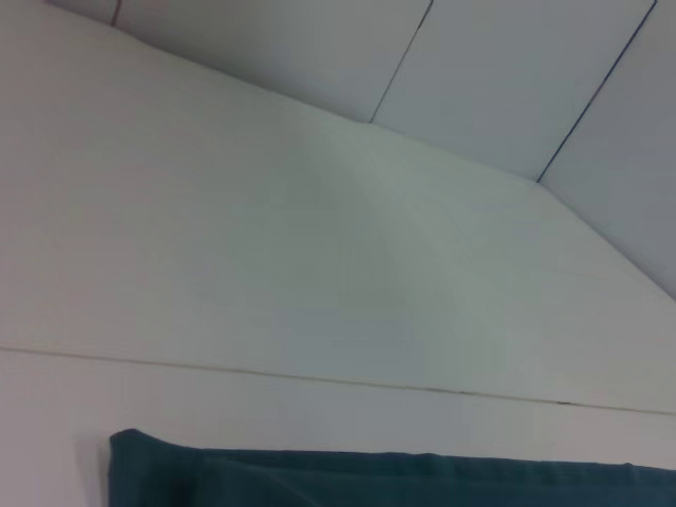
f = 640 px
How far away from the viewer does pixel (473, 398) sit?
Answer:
47.6 cm
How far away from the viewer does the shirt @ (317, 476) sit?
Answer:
33.5 cm
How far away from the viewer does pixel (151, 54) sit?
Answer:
81.6 cm
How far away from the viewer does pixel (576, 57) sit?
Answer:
108.6 cm
